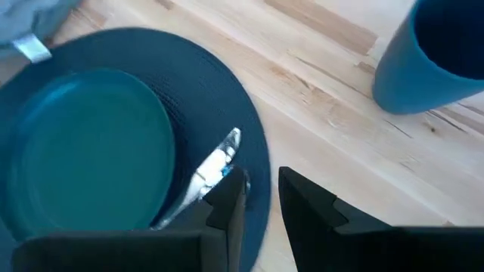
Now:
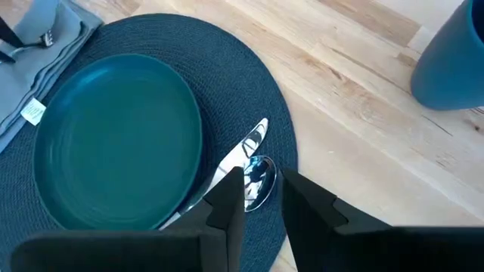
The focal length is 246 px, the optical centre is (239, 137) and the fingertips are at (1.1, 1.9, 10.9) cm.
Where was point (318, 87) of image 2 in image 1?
[287, 96]
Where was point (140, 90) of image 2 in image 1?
[111, 104]
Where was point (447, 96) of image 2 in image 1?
[403, 101]
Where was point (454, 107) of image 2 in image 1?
[412, 111]
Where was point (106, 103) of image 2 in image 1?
[75, 118]
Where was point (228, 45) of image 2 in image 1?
[200, 59]
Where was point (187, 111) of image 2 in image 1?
[159, 124]
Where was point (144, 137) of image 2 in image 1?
[116, 151]
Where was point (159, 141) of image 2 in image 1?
[131, 155]
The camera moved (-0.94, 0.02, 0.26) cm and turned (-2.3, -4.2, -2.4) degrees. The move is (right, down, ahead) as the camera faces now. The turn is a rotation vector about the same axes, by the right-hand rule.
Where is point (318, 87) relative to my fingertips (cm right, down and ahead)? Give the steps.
Match in image 1: (287, 96)
Lens distortion: small
Corrected for the turn = (287, 96) rotated by (2.3, 4.2, 2.4) degrees = (308, 87)
Parallax in x = 308 - 318 = -10 px
Pixels from centre = 308 - 239 = 69 px
Depth = (focal length * move right - pixels from centre * move ahead) / parallax = (246 * (-0.94) - 69 * 0.26) / (-10) = (-231.24 - 17.94) / (-10) = -249.18 / (-10) = 24.9 cm
Right of the camera = (x - centre x) * depth / focal length = (318 - 239) * 24.9 / 246 = 8.0 cm
Down from the camera = (y - centre y) * depth / focal length = (87 - 137) * 24.9 / 246 = -5.1 cm
From the fingertips = (right, down, depth) - fingertips = (8.0, -5.1, 24.9) - (1.1, 1.9, 10.9) = (6.9, -7.0, 14.0) cm
Would closing now pinch that exact spot? no
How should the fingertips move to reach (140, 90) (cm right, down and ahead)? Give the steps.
Match in image 1: (111, 104)
Lens distortion: small
Corrected for the turn = (111, 104) rotated by (2.3, 4.2, 2.4) degrees = (134, 90)
Parallax in x = 134 - 140 = -6 px, too small to triangulate
Estimated depth ~ 29.1 cm
Right of the camera ~ -11.9 cm
Down from the camera ~ -5.6 cm
From the fingertips = (right, down, depth) - fingertips = (-11.9, -5.6, 29.1) - (1.1, 1.9, 10.9) = (-13.0, -7.5, 18.2) cm
Would closing now pinch that exact spot? no
